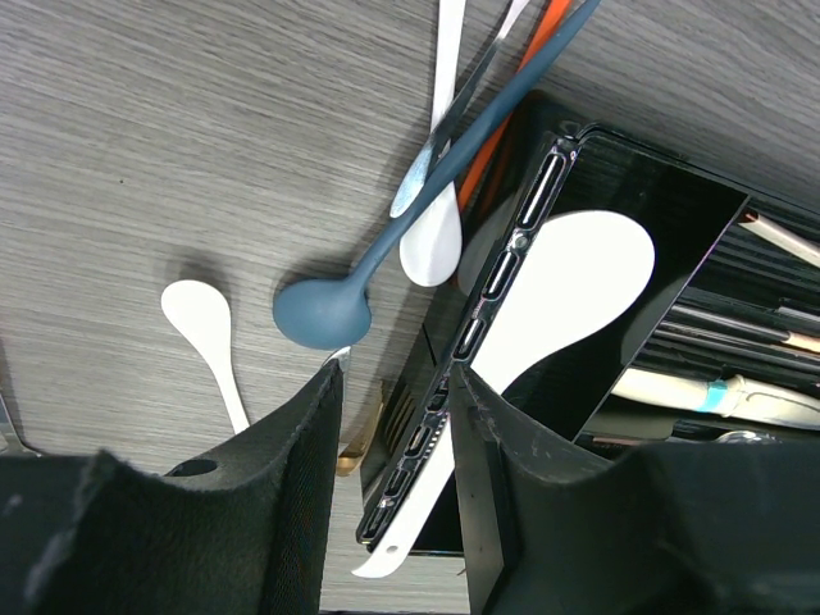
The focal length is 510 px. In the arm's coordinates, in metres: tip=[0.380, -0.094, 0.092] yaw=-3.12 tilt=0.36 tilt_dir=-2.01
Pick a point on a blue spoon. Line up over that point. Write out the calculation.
Blue spoon: pixel (323, 314)
Where the gripper would land: (374, 270)
Offset right in the picture ≈ -0.021 m
Offset up in the picture ≈ -0.019 m
Picture right, in the arm's axes = (cos(yaw), sin(yaw)) = (cos(-3.12), sin(-3.12)) = (-1.000, -0.022)
Picture up, in the arm's axes = (-sin(yaw), cos(yaw)) = (0.022, -1.000)
Move = offset right × picture right + offset up × picture up = -0.021 × (-1.000, -0.022) + (-0.019) × (0.022, -1.000) = (0.021, 0.019) m
Goal = tip + move = (0.380, -0.094) + (0.021, 0.019) = (0.401, -0.075) m
Distance to move = √(0.021² + 0.019²) = 0.028 m
Already lined up (within 0.02 m)? 0.028 ≥ 0.02, so no
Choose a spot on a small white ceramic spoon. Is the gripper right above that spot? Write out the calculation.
Small white ceramic spoon: pixel (195, 306)
Where the gripper would land: (374, 270)
Offset right in the picture ≈ -0.072 m
Offset up in the picture ≈ -0.011 m
Picture right, in the arm's axes = (cos(yaw), sin(yaw)) = (cos(-3.12), sin(-3.12)) = (-1.000, -0.022)
Picture up, in the arm's axes = (-sin(yaw), cos(yaw)) = (0.022, -1.000)
Move = offset right × picture right + offset up × picture up = -0.072 × (-1.000, -0.022) + (-0.011) × (0.022, -1.000) = (0.072, 0.013) m
Goal = tip + move = (0.380, -0.094) + (0.072, 0.013) = (0.452, -0.081) m
Distance to move = √(0.072² + 0.013²) = 0.073 m
Lined up (within 0.02 m)? 0.073 ≥ 0.02, so no
